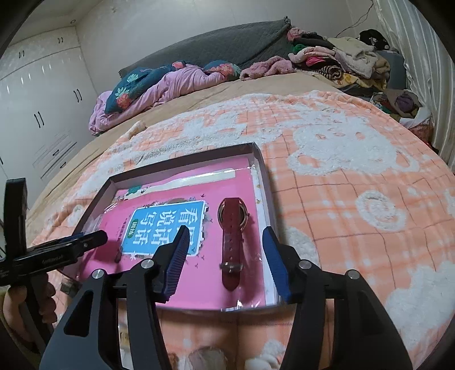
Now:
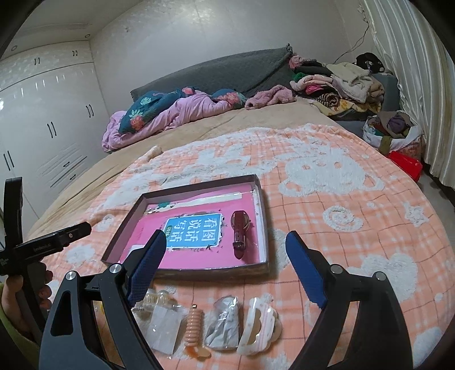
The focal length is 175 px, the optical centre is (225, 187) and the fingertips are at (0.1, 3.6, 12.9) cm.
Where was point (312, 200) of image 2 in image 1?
[338, 181]
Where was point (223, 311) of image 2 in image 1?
out of view
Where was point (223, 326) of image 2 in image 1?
out of view
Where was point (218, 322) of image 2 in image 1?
out of view
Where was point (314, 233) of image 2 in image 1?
[350, 235]
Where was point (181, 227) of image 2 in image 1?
[148, 223]
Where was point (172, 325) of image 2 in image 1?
out of view
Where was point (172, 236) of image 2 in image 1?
[136, 235]
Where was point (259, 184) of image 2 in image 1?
[260, 157]
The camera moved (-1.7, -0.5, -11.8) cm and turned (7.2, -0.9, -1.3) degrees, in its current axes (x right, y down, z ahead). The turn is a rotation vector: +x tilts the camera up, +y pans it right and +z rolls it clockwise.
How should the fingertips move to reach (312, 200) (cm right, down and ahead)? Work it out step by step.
Same point in image 1: (338, 181)
Lens distortion: too large to triangulate
Depth ~ 31.5 cm
Right of the camera ~ 17.0 cm
Down from the camera ~ 2.5 cm
Offset = (right, down, depth) - fingertips = (17.0, 2.5, 31.5) - (0.1, 3.6, 12.9) = (16.9, -1.1, 18.6) cm
If I closed now, would that point be between the fingertips? no
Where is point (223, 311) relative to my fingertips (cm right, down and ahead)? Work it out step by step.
Same point in image 1: out of view, so can't triangulate
Depth ~ 17.3 cm
Right of the camera ~ -0.3 cm
Down from the camera ~ 15.0 cm
Offset = (right, down, depth) - fingertips = (-0.3, 15.0, 17.3) - (0.1, 3.6, 12.9) = (-0.4, 11.4, 4.4) cm
If I closed now, would that point be between the fingertips? no
